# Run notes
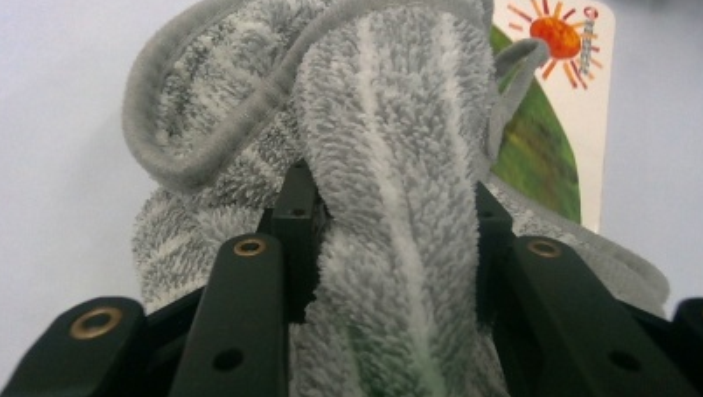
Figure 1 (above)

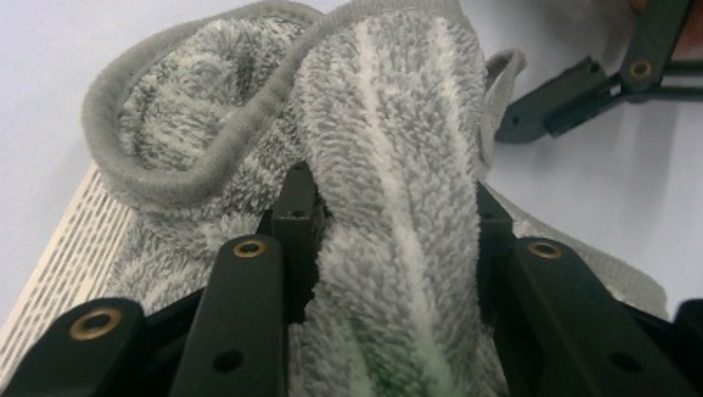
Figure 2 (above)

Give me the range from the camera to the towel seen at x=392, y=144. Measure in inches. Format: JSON {"answer_in": 3.1}
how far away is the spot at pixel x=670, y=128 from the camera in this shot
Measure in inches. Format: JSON {"answer_in": 6.4}
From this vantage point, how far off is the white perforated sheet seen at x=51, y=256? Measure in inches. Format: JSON {"answer_in": 4.8}
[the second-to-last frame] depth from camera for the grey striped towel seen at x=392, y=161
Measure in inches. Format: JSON {"answer_in": 3.0}
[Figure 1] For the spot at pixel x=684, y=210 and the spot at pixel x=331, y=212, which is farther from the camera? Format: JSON {"answer": "spot at pixel x=684, y=210"}
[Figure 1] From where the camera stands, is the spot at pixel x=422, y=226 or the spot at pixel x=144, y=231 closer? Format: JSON {"answer": "spot at pixel x=422, y=226"}
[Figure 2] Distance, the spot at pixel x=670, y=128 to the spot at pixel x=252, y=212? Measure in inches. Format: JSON {"answer_in": 7.0}
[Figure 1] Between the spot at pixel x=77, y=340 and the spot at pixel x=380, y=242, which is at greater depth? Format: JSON {"answer": "spot at pixel x=380, y=242"}
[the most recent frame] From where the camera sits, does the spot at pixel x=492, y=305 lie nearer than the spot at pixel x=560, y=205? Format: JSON {"answer": true}
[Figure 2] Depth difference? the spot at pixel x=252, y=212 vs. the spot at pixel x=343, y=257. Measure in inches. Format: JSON {"answer_in": 1.3}
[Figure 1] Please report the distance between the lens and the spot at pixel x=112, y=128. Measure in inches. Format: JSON {"answer_in": 5.7}
